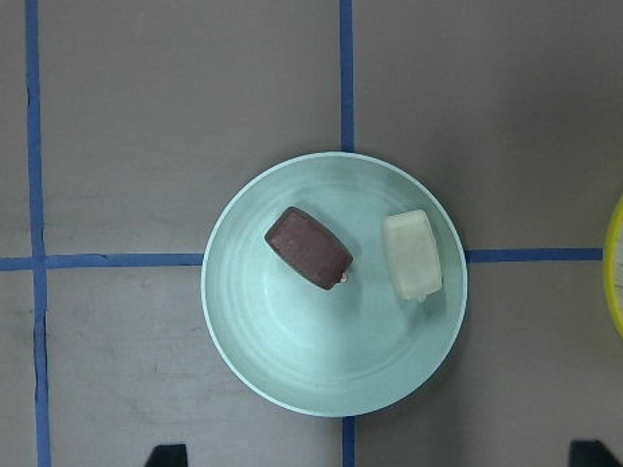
the spot at x=330, y=118 z distance from camera ... 48.6cm
Euclidean the spot at x=137, y=183–the spot at x=19, y=324 ... 14.5cm
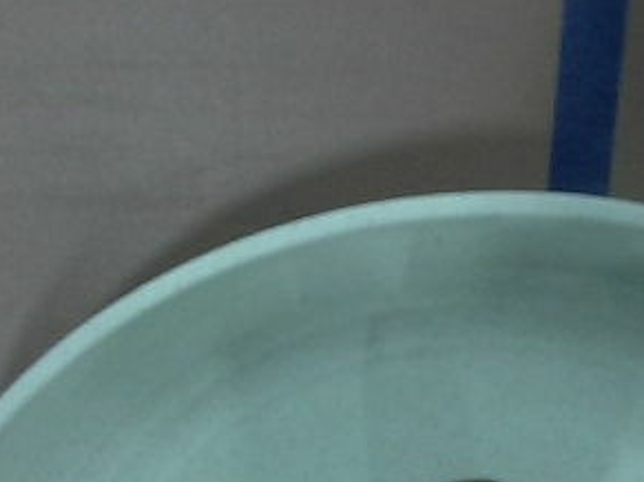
the spot at x=470, y=257 z distance from camera ... 15.2cm
Euclidean the spot at x=383, y=476–the spot at x=461, y=49 ... 7.2cm
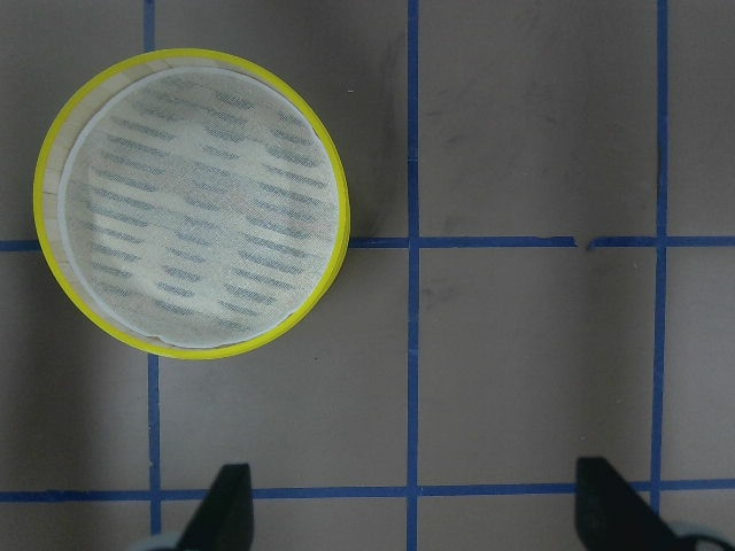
the spot at x=64, y=189 z distance from camera ... 39.2cm
Euclidean the spot at x=261, y=99–the spot at x=64, y=189 ... 16.0cm
